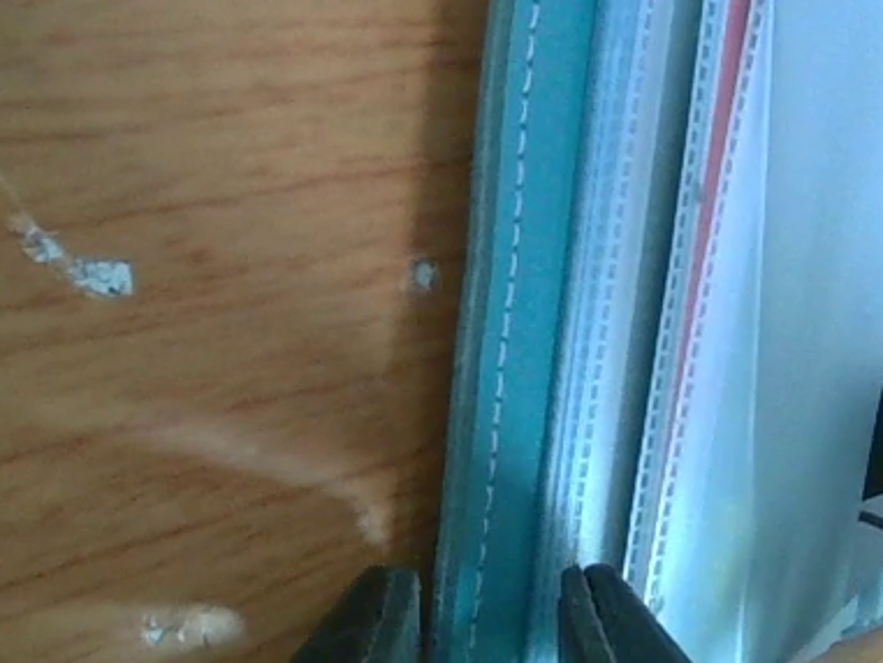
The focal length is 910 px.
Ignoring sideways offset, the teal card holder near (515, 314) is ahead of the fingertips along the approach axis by 0.009 m.
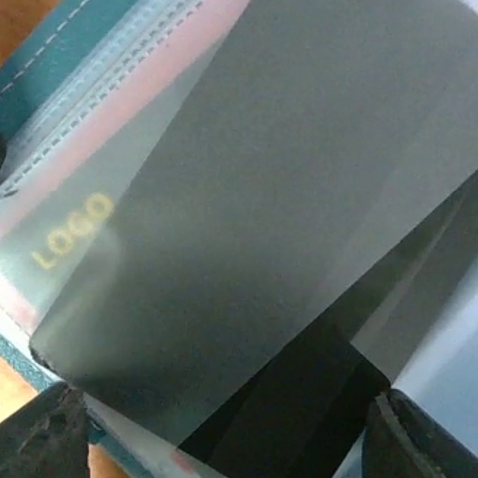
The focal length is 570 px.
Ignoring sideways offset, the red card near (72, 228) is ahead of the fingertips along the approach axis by 0.009 m.
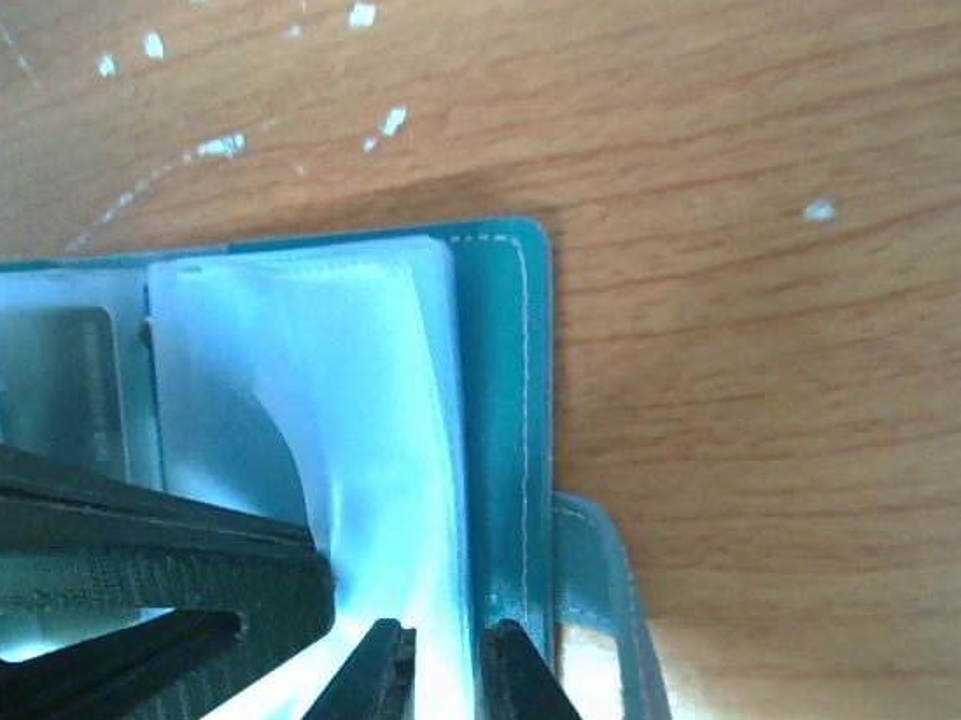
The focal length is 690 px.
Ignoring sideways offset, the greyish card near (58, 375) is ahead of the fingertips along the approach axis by 0.059 m.
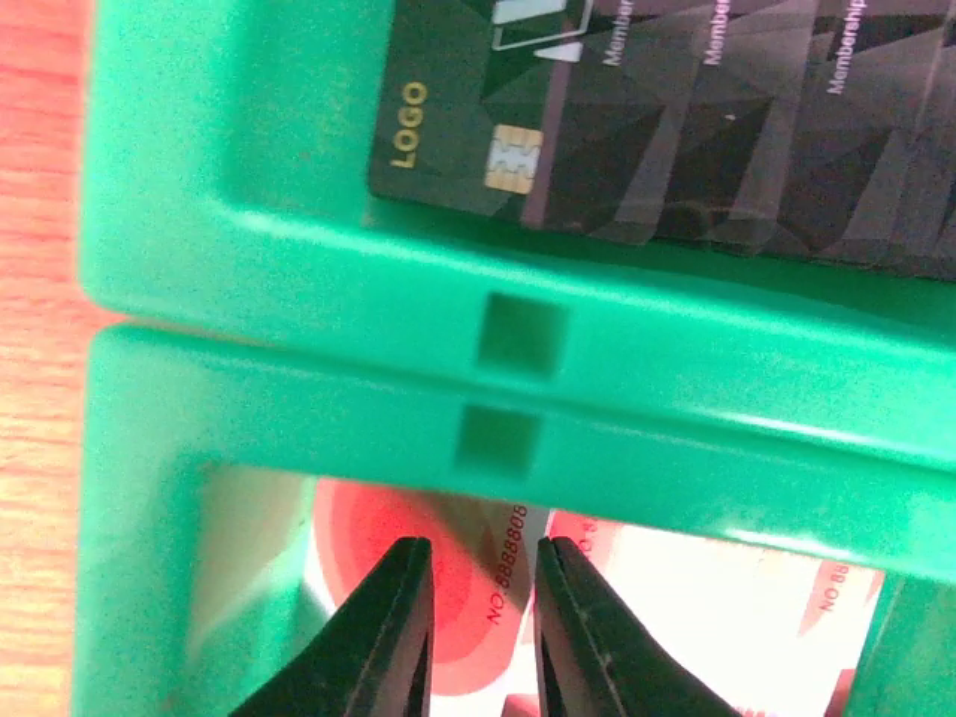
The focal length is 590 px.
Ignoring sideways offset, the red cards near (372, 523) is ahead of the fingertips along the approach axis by 0.021 m.
